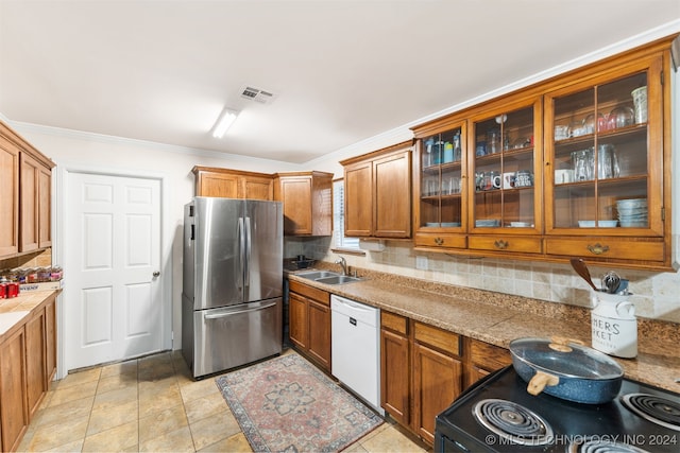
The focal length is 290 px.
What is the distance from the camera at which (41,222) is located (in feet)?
8.50

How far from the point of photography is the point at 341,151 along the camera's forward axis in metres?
3.73

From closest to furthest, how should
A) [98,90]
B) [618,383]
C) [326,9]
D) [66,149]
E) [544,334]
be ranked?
[618,383]
[326,9]
[544,334]
[98,90]
[66,149]

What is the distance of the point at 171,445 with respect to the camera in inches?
77.5

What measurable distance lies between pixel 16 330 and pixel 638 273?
12.3 ft

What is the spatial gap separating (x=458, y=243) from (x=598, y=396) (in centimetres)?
118

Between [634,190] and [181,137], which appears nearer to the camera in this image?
[634,190]

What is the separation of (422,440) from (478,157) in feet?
6.55

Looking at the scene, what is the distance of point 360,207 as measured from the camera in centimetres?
297

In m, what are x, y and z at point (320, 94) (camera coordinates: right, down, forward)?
(-0.15, -1.00, 2.19)

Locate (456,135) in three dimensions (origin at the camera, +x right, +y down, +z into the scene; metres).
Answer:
(0.88, -0.69, 2.17)

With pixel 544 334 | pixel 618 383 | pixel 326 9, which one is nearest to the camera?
pixel 618 383

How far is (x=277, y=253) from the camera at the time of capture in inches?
130

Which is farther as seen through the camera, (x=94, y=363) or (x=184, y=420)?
(x=94, y=363)

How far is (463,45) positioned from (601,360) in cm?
165

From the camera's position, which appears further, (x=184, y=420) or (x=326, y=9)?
(x=184, y=420)

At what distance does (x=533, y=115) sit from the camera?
68.2 inches

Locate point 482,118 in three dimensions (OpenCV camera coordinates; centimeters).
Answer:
(97, -74, 196)

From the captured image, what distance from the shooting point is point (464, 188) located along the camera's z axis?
206 centimetres

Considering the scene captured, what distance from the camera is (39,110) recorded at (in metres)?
2.42

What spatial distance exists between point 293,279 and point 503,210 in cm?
232

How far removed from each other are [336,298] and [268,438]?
45.2 inches

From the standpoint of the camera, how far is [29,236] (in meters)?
2.32
